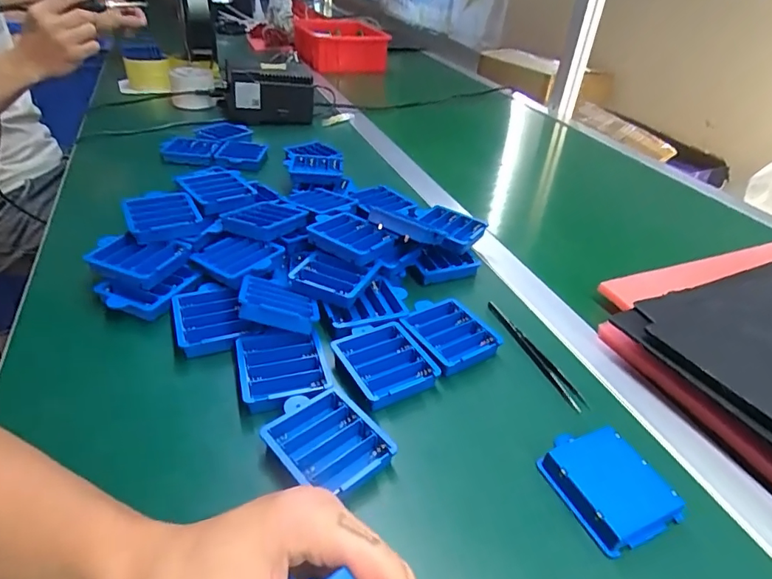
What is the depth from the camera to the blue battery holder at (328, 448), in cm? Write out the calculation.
Opposite edges: (298, 408), (360, 484)
Real span across the line of sight ≈ 6.5 cm
Apparent span = sqrt((360 - 298)^2 + (484 - 408)^2) = 98 px
Focal length ≈ 480 px
Distance = focal length * real span / apparent span = 480 * 6.5 / 98 = 31.8 cm
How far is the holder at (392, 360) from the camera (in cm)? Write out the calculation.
Opposite edges: (331, 343), (441, 374)
Real span across the line of sight ≈ 9.1 cm
Apparent span = sqrt((441 - 331)^2 + (374 - 343)^2) = 114 px
Distance = focal length * real span / apparent span = 480 * 9.1 / 114 = 38.3 cm
